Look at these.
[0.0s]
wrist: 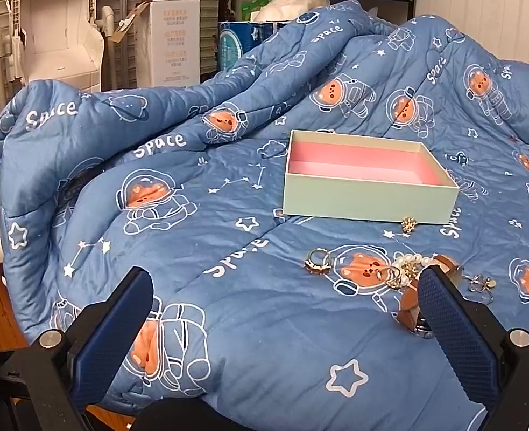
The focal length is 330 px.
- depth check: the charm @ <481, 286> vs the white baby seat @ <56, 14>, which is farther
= white baby seat
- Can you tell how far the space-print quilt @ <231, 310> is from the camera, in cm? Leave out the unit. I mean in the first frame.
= 23.5
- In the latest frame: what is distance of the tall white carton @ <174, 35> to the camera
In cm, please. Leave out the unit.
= 63.0
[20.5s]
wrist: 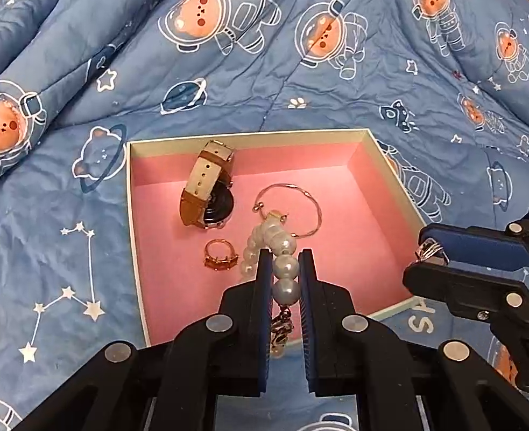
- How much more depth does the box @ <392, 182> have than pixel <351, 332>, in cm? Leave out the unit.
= 17.1
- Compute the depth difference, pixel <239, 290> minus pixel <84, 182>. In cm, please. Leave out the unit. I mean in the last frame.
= -12.5
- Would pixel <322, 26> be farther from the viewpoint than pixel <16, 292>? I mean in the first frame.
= yes
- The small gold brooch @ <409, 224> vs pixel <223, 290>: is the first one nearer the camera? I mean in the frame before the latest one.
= no
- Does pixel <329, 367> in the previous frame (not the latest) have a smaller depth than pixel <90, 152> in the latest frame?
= yes
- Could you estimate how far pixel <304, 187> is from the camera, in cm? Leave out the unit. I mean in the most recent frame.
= 28.3
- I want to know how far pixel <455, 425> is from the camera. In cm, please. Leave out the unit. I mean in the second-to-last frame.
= 15.0
